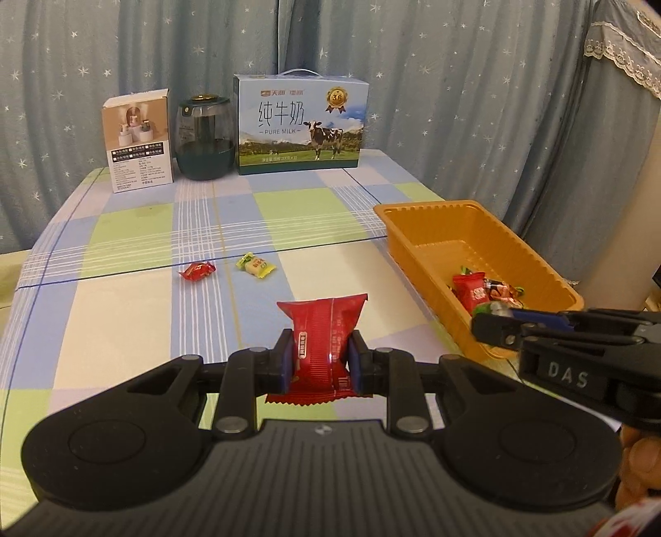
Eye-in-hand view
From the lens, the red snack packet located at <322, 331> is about 14.0 centimeters away.
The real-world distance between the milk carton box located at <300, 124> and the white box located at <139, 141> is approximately 32.8 centimeters.
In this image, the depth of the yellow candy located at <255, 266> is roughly 38.9 centimeters.
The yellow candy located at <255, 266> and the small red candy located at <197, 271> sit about 7.5 centimeters from each other.
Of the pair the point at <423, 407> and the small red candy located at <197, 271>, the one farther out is the small red candy located at <197, 271>.
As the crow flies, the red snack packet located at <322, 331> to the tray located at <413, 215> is 35.3 centimeters.
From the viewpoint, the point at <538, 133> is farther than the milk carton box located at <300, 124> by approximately 46.4 centimeters.
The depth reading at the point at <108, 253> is 38.1 centimeters.
